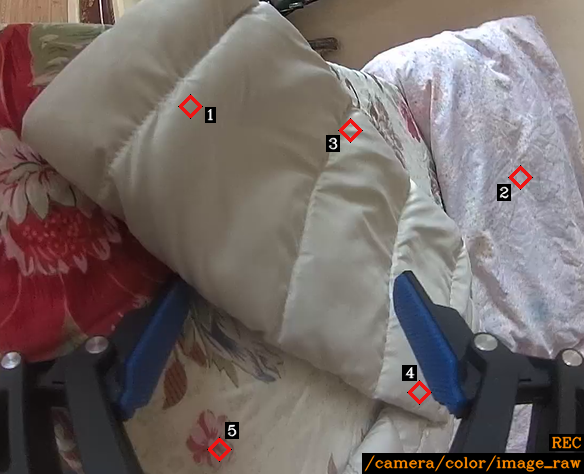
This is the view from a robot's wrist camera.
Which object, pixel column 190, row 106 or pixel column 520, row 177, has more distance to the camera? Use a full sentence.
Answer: Between pixel column 190, row 106 and pixel column 520, row 177, the greater distance from the camera belongs to pixel column 520, row 177.
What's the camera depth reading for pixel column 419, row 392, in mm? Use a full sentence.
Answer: The camera sees pixel column 419, row 392 at a depth of 206 mm.
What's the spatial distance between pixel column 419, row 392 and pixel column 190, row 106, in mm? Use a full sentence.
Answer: The straight-line distance between pixel column 419, row 392 and pixel column 190, row 106 is 228 mm.
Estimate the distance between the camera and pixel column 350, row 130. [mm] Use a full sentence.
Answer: Pixel column 350, row 130 has a depth from the camera of 203 mm.
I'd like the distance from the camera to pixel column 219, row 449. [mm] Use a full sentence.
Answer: From the lens, pixel column 219, row 449 is about 118 mm away.
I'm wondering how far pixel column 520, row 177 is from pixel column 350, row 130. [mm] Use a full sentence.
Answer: Taking depth into account, pixel column 350, row 130 and pixel column 520, row 177 are 422 mm apart.
